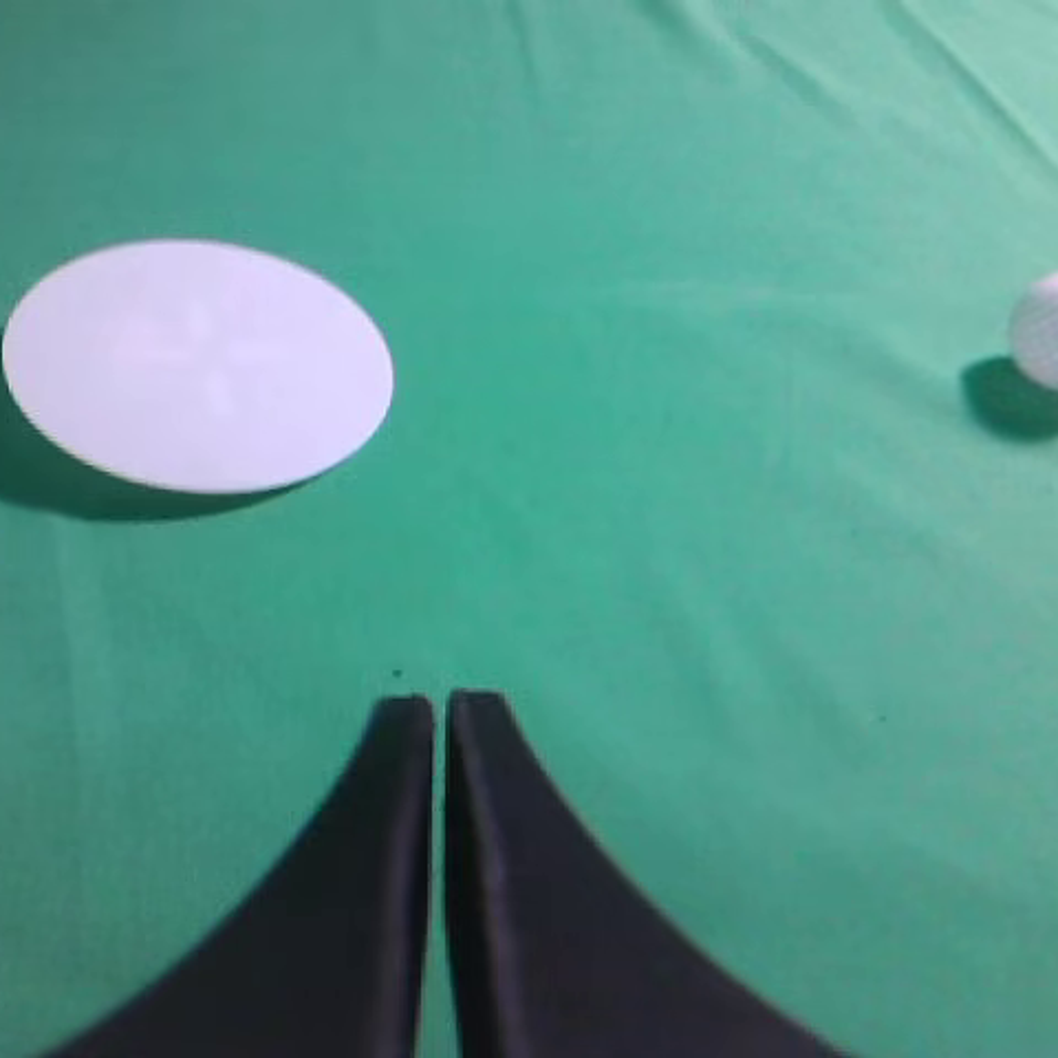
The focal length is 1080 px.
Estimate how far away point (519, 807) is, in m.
0.091
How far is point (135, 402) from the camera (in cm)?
32.2
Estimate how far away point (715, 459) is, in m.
0.330
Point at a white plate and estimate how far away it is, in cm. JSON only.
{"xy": [190, 364], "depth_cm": 33.8}
